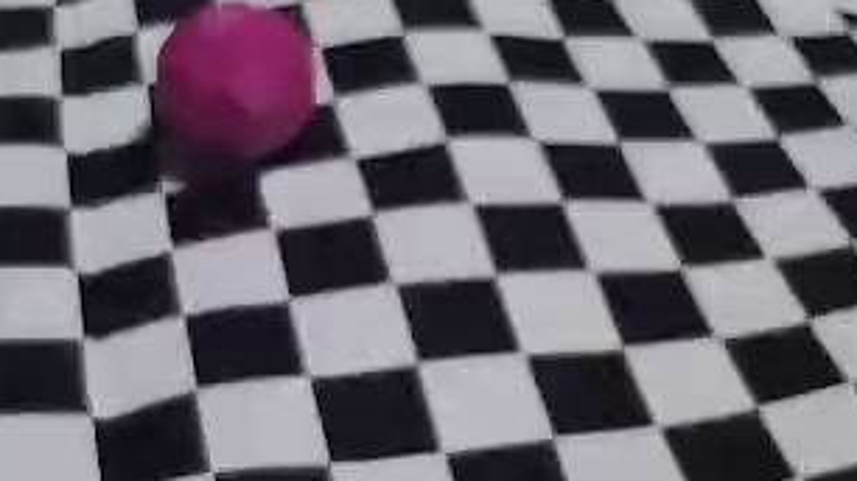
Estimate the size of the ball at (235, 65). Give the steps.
Physical size ≈ 3.2 cm
Edges: (235, 4), (235, 160)
Size in the image = 160 − 4 = 156 px
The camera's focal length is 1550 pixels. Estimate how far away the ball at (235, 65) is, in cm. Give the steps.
Depth = focal length × physical size / size in the image = 1550 × 3.2 / 156 = 31.8 cm
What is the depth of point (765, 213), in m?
0.32
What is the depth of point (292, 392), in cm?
27.1
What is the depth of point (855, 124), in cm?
34.5
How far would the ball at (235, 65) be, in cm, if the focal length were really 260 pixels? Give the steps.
Depth = focal length × physical size / size in the image = 260 × 3.2 / 156 = 5.3 cm
